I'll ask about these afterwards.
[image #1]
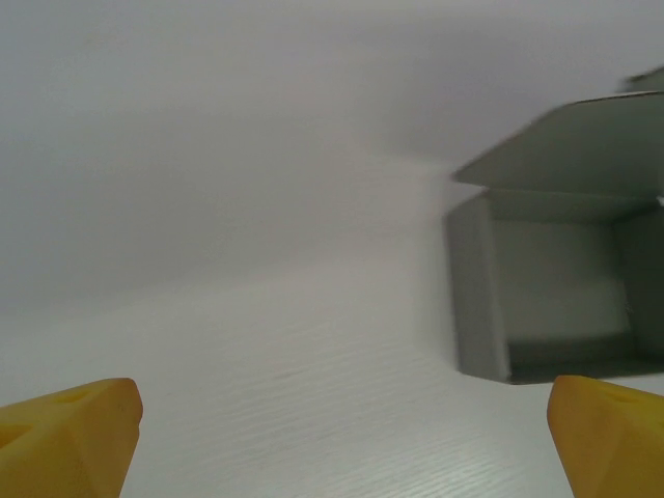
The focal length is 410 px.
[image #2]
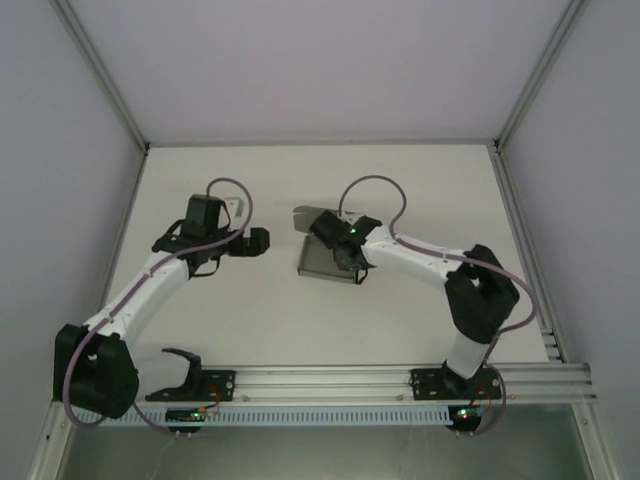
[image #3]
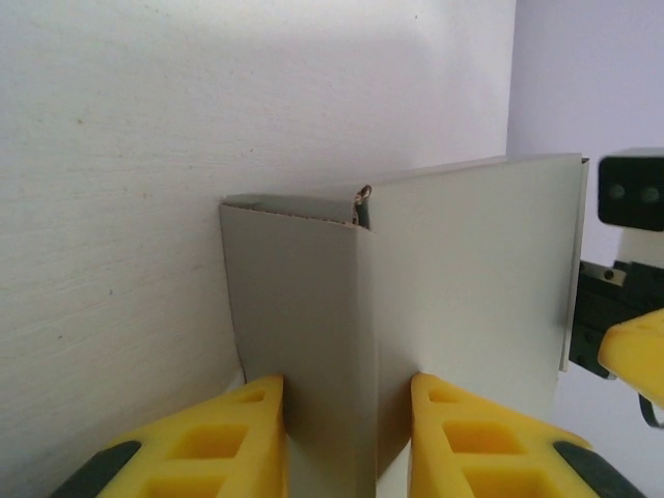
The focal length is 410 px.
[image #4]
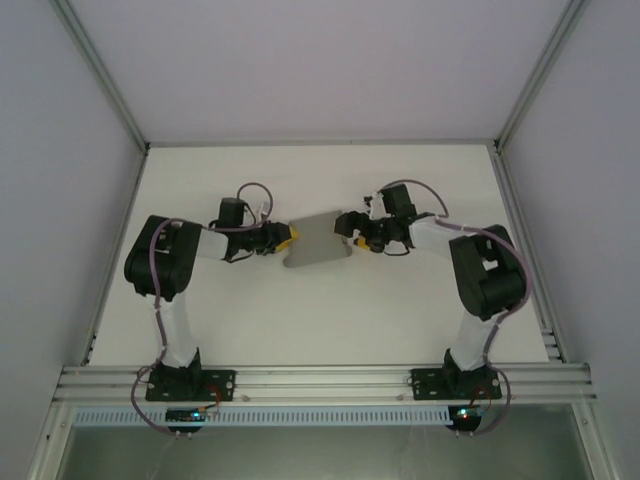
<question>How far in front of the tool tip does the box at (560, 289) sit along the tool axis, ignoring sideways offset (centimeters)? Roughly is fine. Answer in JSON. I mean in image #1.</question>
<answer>{"value_cm": 18}</answer>
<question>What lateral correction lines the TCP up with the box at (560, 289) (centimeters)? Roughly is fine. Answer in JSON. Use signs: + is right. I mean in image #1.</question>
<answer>{"right_cm": 16}</answer>
